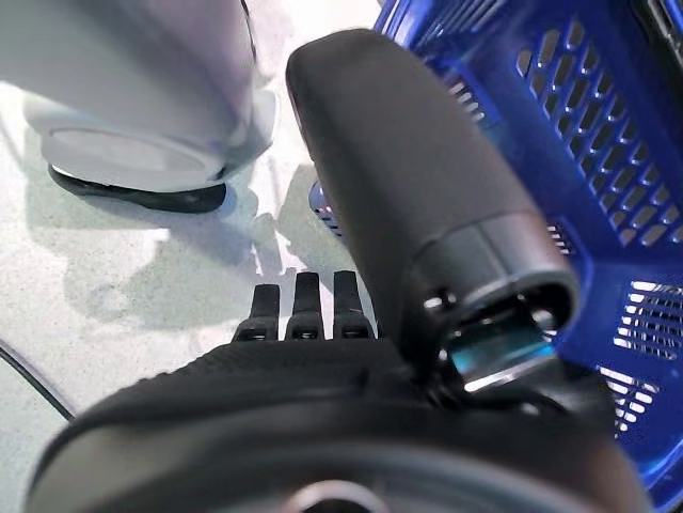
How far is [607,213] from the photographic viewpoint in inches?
15.21

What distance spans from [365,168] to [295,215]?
0.438 meters

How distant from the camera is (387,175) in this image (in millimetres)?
61

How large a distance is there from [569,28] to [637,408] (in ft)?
1.200

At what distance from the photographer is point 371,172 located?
0.063 metres

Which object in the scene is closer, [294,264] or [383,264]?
[383,264]

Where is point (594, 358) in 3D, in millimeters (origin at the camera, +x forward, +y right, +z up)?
(380, 300, -127)

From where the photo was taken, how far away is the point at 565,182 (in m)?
0.396

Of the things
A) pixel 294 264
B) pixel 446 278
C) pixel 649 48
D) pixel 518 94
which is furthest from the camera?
pixel 294 264

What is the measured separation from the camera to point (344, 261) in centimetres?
52.2

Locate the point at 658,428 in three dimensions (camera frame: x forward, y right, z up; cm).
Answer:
(28.9, 29.0, -16.1)

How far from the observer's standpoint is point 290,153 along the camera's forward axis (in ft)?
1.591

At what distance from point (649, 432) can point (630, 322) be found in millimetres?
136

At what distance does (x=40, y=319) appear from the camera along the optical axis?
39.9 centimetres

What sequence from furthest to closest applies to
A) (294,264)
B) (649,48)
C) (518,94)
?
(294,264), (518,94), (649,48)

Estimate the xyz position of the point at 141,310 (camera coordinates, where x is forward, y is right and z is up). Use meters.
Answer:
(0.435, -0.267, -0.080)

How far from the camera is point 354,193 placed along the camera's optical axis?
0.217 ft

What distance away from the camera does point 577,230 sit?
1.402ft

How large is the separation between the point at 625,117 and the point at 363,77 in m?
0.368

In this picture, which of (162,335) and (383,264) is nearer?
(383,264)

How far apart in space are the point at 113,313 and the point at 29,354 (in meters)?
0.103

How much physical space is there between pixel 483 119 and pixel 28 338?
0.627 m

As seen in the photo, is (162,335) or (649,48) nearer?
(649,48)
